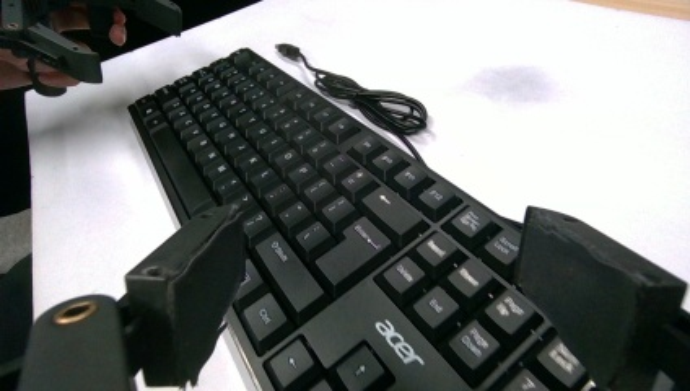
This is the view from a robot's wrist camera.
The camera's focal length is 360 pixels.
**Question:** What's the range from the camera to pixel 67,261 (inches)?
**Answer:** ~8.8 in

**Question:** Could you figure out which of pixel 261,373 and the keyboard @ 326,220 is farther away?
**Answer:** The keyboard @ 326,220

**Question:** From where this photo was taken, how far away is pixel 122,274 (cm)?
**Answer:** ~20.8 cm

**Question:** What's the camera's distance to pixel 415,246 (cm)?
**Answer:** ~16.3 cm

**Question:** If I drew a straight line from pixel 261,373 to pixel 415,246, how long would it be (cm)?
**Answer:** ~8.4 cm

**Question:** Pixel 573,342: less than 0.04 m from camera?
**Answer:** Nope

